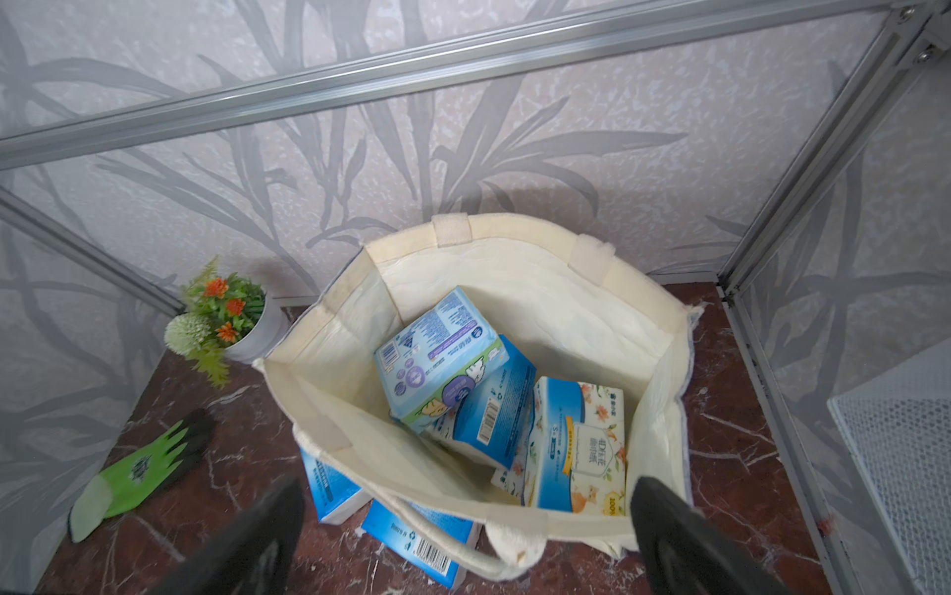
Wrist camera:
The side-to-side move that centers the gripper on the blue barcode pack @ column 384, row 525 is 0.102 metres to the left.
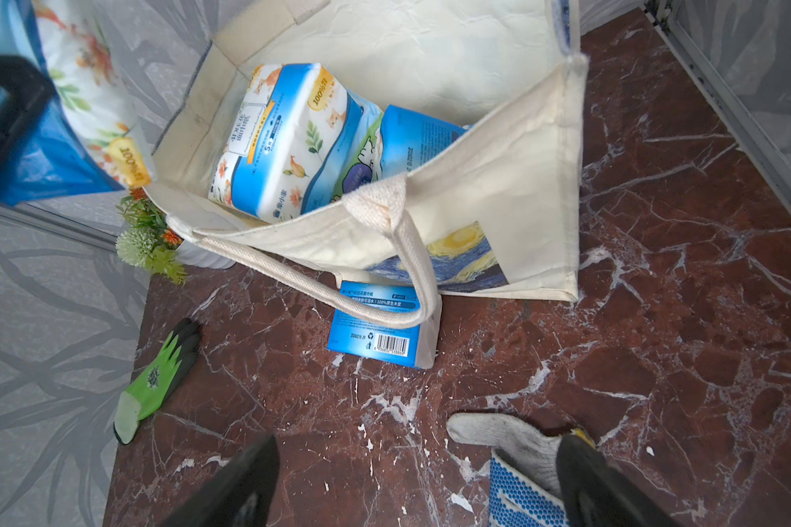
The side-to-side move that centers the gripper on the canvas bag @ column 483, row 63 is 0.064 metres to the right.
